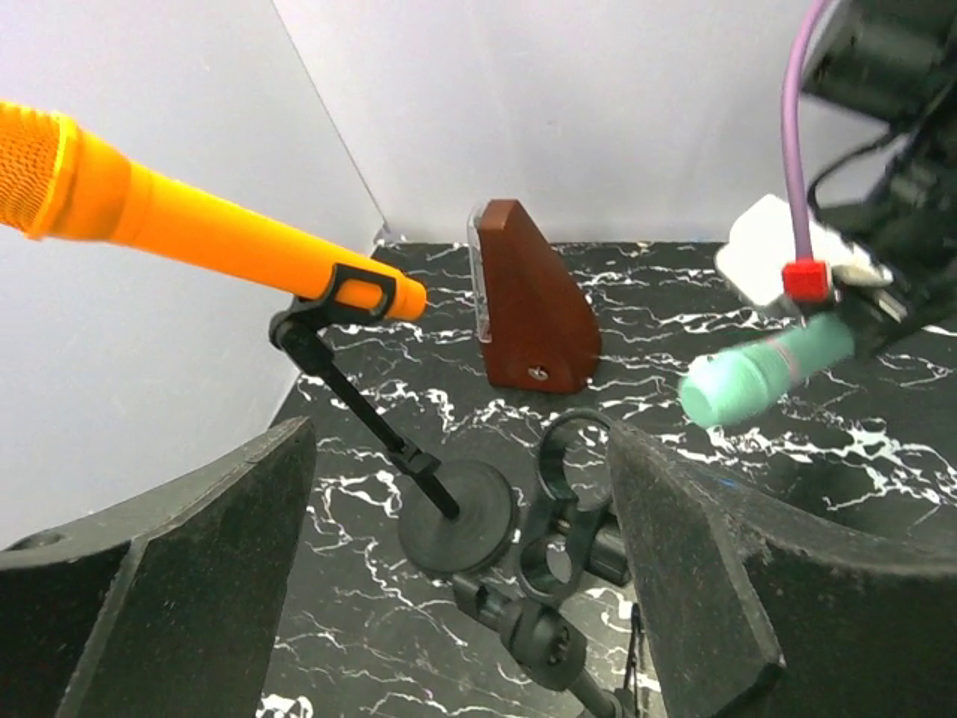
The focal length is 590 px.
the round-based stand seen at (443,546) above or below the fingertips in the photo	below
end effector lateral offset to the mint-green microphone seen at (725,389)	right: 6 inches
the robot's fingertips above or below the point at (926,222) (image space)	below
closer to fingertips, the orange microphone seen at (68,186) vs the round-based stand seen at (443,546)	the orange microphone
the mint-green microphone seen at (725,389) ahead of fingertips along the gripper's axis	6 inches
